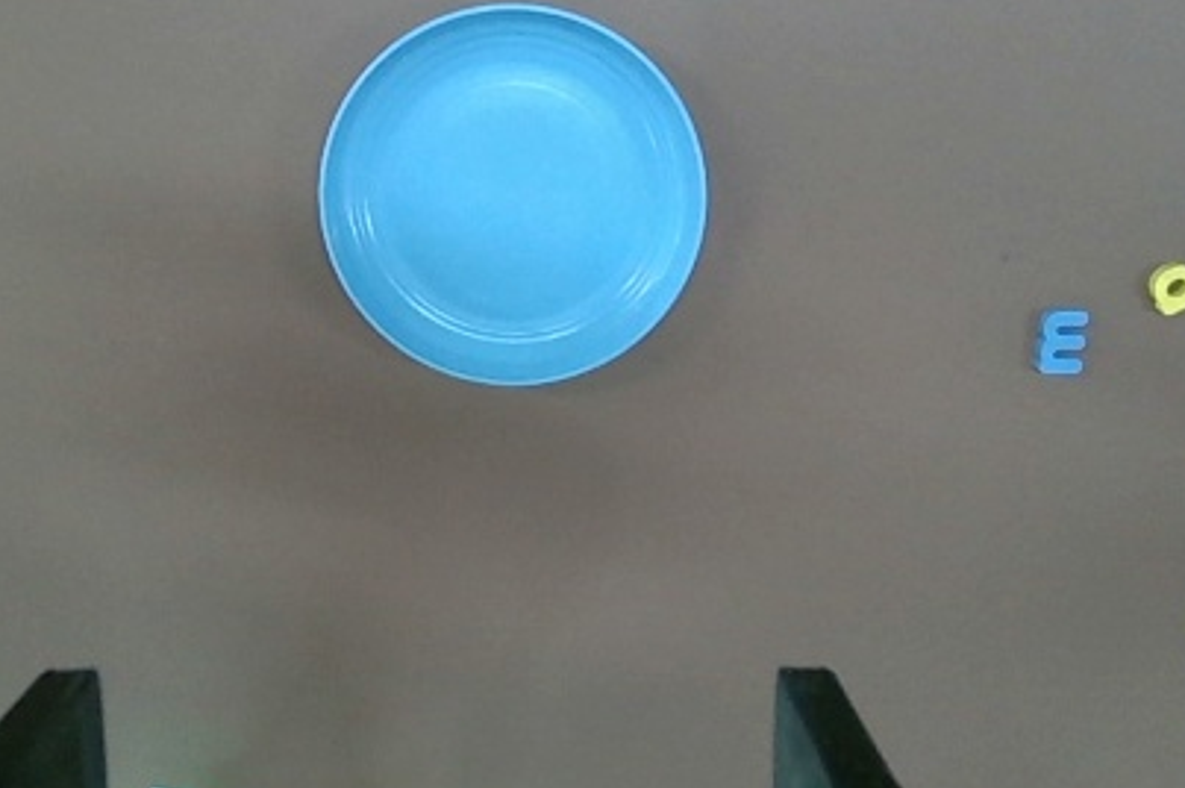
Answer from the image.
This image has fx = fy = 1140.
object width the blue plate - 7.7 inches
